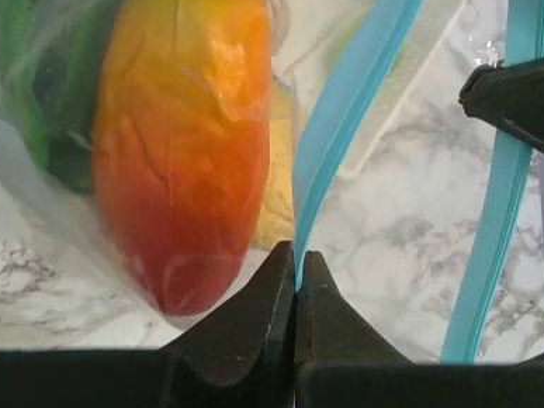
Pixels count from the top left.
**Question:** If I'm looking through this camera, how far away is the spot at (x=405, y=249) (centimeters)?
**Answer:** 61.6 centimeters

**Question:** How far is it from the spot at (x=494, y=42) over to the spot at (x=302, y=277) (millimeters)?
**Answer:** 770 millimeters

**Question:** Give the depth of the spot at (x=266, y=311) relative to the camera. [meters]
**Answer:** 0.098 meters

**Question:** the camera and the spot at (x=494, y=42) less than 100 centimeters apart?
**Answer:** yep

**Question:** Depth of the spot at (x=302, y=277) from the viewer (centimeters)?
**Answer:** 11.8 centimeters

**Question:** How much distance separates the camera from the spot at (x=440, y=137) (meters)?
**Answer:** 0.672 meters

